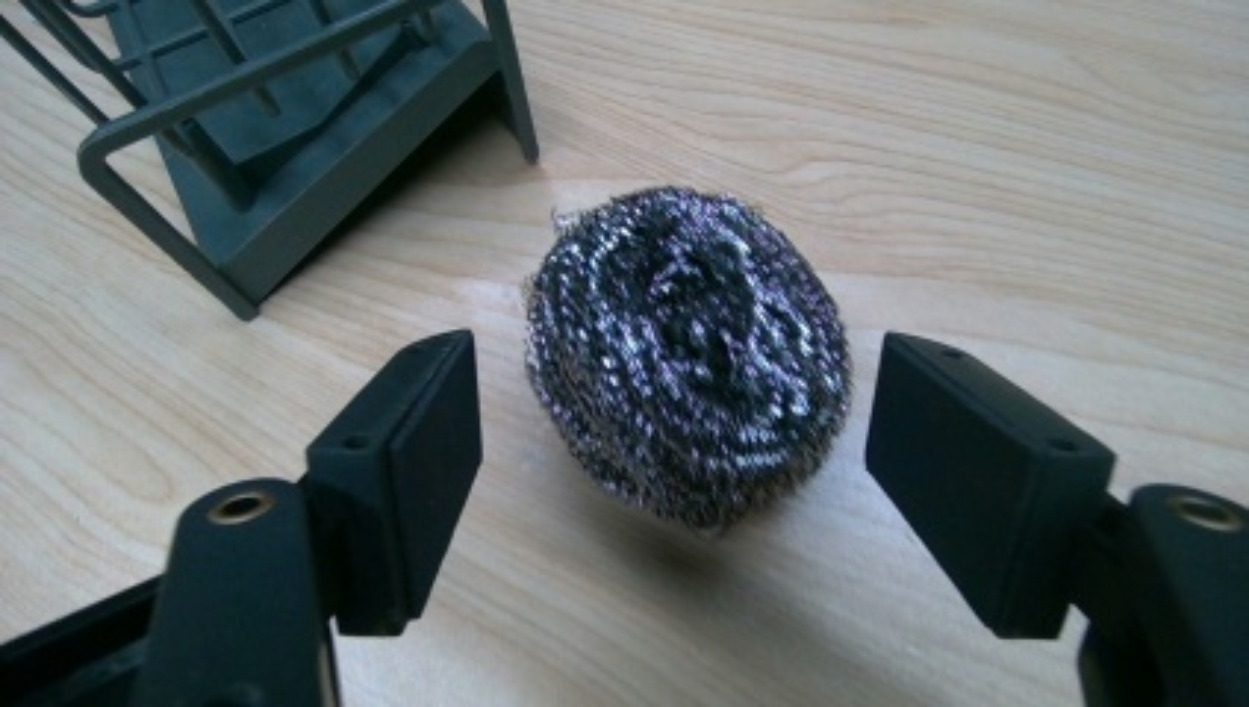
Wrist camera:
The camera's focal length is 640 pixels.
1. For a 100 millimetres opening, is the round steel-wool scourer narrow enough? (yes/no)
Yes.
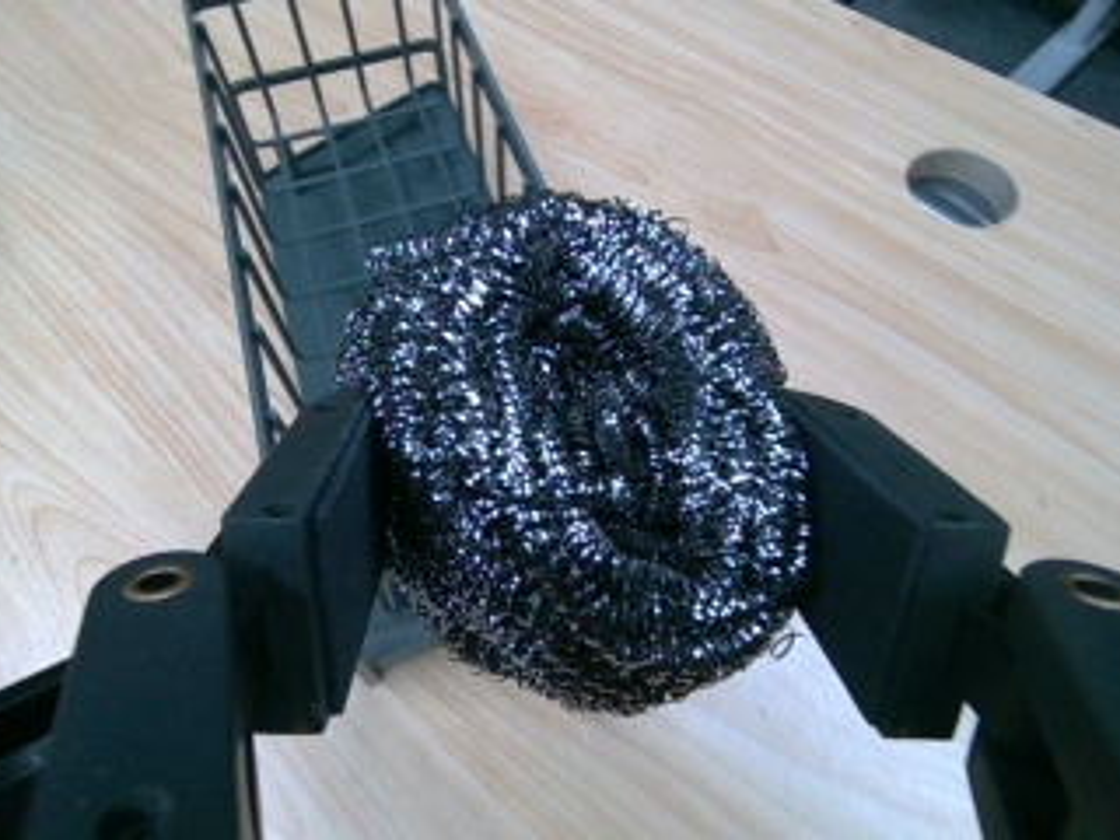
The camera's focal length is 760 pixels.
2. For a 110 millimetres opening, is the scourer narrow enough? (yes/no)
Yes.
